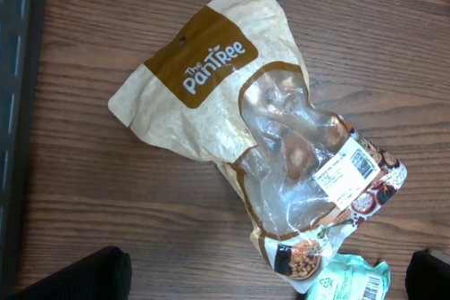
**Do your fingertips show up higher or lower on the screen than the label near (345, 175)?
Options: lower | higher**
lower

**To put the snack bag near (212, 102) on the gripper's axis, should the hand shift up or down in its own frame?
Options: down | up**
up

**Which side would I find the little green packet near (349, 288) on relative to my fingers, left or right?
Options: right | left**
right

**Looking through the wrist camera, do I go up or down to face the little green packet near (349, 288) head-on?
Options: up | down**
down

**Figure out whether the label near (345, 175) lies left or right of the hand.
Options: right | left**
right

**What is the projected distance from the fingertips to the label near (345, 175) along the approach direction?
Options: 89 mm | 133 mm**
133 mm

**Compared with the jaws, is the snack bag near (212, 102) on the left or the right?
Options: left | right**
left

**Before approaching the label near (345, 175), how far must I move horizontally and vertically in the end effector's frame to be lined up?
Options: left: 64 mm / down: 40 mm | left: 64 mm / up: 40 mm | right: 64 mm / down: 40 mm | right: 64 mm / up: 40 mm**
right: 64 mm / down: 40 mm

